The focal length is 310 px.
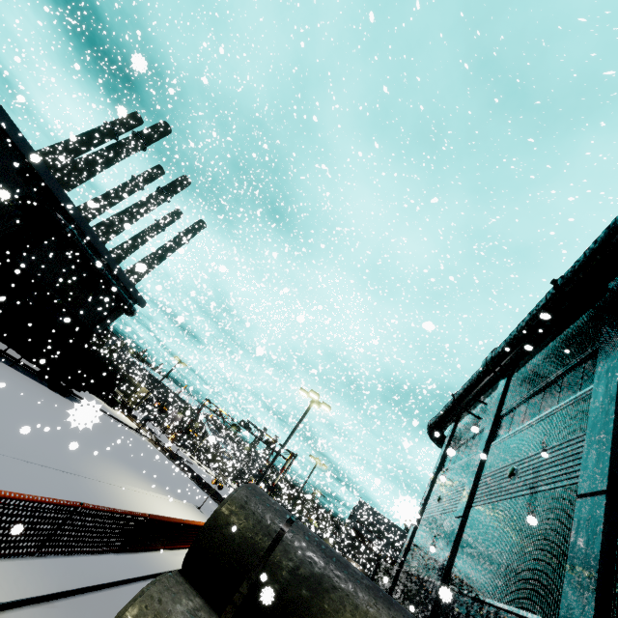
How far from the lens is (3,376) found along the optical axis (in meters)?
17.5

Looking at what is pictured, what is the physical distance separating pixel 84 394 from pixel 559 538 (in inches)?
1510

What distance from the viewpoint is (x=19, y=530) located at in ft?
16.1

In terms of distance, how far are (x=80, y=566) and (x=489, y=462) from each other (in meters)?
14.5

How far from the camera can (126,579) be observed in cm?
819

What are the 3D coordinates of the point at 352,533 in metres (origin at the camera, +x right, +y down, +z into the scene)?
(2.64, 13.48, 18.55)

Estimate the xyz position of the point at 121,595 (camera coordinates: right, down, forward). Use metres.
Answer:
(-4.68, 7.13, 7.70)

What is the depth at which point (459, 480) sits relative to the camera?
1592cm

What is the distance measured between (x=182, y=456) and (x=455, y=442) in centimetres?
4760

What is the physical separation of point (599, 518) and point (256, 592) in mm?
6625

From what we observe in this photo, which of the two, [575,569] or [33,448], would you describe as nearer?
[575,569]

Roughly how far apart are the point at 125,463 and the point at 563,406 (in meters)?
24.0

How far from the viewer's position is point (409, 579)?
50.9 ft

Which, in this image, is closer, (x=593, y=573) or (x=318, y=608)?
(x=318, y=608)

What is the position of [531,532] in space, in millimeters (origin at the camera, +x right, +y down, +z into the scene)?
(5886, 5912, 8172)

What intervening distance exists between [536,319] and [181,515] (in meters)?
20.6

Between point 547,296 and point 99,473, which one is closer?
point 547,296

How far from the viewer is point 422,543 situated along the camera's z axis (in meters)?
16.5

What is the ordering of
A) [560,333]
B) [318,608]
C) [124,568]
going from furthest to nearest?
[560,333] > [124,568] > [318,608]

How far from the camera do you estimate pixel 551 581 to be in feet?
21.9

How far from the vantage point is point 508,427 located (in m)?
13.6

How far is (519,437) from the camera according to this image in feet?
38.2

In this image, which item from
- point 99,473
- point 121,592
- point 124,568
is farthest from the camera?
point 99,473
